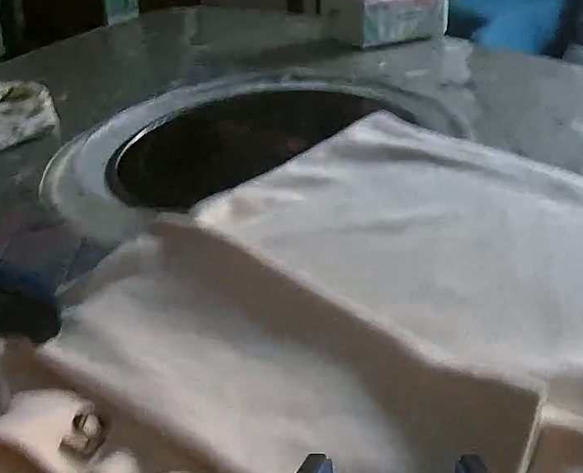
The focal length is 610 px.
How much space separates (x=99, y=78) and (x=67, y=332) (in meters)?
0.485

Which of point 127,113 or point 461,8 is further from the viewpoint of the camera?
point 461,8

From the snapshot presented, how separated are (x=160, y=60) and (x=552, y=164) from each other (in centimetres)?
47.6

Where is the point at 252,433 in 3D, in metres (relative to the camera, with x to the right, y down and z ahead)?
(-0.014, 0.066, 0.201)

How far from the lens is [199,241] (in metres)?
0.281

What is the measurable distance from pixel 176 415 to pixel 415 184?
21.6 cm

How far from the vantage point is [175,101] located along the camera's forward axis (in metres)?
0.554

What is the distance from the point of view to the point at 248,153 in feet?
1.443

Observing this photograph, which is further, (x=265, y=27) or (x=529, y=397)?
(x=265, y=27)

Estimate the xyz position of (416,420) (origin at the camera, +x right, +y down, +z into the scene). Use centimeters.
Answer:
(4.1, 6.1, 19.5)

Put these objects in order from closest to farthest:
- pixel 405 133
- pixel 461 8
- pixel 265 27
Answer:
pixel 405 133 → pixel 265 27 → pixel 461 8

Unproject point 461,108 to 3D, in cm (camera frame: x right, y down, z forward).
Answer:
(13.6, -10.8, 48.3)

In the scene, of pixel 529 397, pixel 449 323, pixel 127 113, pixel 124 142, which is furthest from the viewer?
pixel 127 113

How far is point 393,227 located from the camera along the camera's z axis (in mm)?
320

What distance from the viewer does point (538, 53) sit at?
1584 millimetres

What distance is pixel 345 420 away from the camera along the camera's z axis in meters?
0.203

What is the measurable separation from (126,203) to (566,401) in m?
0.295

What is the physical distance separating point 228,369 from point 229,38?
0.594 metres

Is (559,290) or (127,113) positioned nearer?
(559,290)

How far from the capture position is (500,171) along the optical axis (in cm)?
36.8

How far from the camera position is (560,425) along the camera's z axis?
17.1cm

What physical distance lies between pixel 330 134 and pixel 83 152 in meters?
0.200

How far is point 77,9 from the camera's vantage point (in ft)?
13.652
